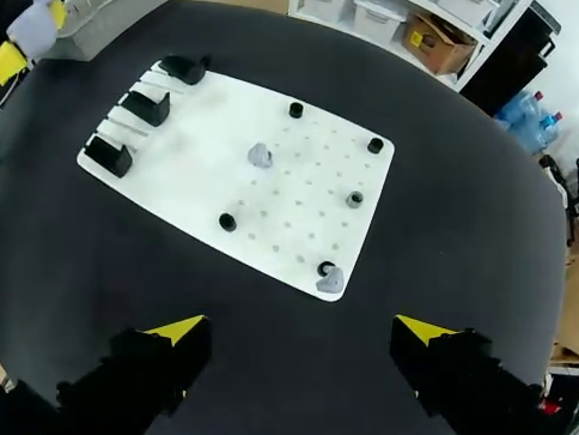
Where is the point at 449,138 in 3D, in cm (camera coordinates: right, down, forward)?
(18.3, -9.6, 24.2)

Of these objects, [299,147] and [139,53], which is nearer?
[299,147]

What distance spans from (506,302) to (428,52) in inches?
58.26

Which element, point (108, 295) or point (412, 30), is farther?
point (412, 30)

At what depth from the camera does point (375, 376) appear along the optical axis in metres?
0.164

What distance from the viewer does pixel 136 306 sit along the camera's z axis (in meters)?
0.169

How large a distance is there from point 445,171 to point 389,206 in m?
0.088

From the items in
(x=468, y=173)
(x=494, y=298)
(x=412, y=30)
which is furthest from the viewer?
(x=412, y=30)

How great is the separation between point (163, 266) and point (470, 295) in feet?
0.906

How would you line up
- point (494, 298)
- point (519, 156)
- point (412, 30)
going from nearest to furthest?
point (494, 298)
point (519, 156)
point (412, 30)

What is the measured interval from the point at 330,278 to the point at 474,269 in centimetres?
16.3

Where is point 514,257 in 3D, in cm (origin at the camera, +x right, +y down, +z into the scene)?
(26.2, 4.2, 20.5)

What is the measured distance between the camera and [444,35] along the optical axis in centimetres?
88.5

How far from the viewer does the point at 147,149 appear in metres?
0.204

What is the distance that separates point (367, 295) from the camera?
0.605ft

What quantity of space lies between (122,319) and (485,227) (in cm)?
36.0

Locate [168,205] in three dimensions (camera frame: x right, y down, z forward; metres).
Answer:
(-0.099, -0.011, 0.190)

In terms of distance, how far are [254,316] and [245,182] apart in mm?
104

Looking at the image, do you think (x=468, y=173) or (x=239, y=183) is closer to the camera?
(x=239, y=183)

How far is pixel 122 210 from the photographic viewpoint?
0.625 feet

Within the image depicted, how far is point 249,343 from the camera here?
0.553ft

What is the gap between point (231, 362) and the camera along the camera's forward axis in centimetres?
16.3

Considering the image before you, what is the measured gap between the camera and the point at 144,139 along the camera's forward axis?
8.15 inches
